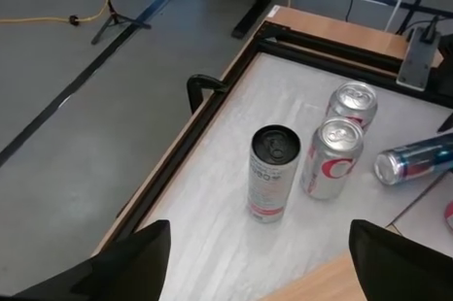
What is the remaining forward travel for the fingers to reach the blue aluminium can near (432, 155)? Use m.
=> Something like 0.340 m.
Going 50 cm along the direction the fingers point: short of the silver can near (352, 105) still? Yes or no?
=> No
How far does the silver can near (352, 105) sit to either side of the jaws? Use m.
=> It's 0.153 m right.
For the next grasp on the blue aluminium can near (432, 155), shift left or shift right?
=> Pretty sure it's right.
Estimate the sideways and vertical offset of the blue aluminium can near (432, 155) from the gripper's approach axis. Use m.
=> Shift 0.284 m right and 0.069 m down.
